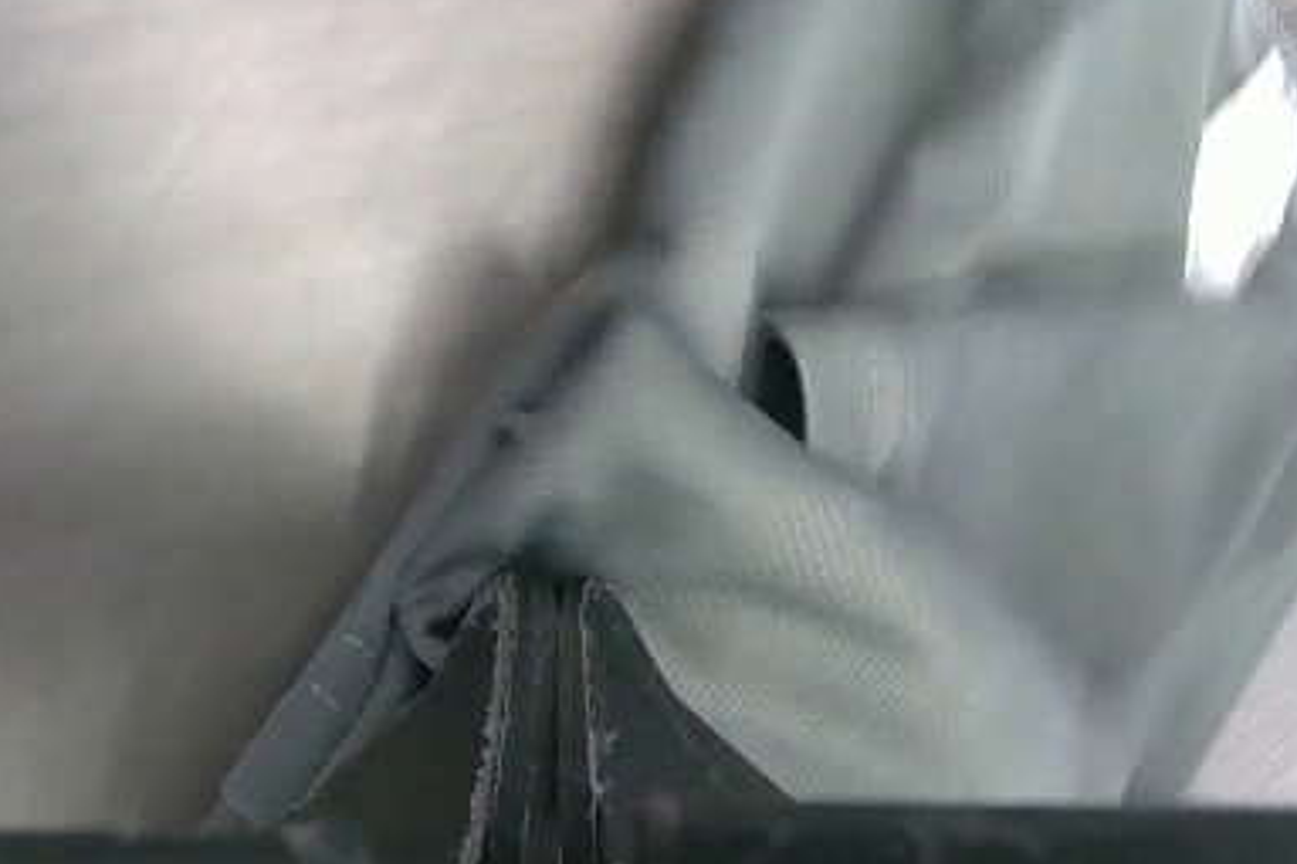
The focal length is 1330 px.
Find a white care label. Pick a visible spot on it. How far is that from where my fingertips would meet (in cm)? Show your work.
Where the fingertips would meet: pixel (552, 611), depth ≈ 14.9 cm
White care label: pixel (1251, 137), depth ≈ 23.6 cm
Ahead = object depth - fingertip depth = 23.6 - 14.9 = 8.7 cm
Right of the fingertips ≈ 12.3 cm
Down from the fingertips ≈ -7.4 cm
Total distance = sqrt(ahead^2 + right^2 + down^2) = sqrt(8.7^2 + 12.3^2 + (-7.4)^2) = 16.8 cm
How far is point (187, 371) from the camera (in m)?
0.12
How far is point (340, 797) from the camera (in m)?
0.09
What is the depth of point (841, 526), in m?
0.18
